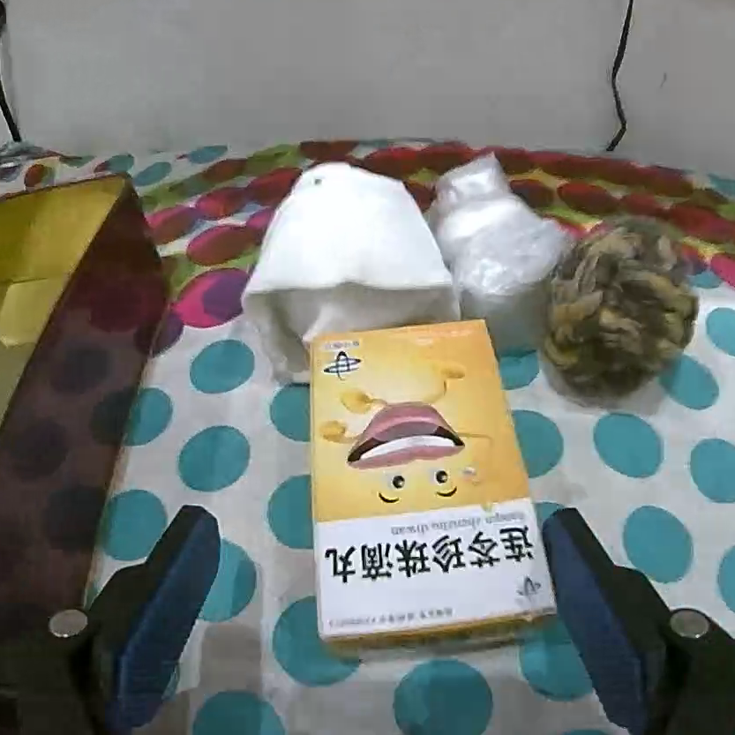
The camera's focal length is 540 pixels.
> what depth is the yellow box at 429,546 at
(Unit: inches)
4.5 in
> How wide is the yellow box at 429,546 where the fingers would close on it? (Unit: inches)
2.0 in
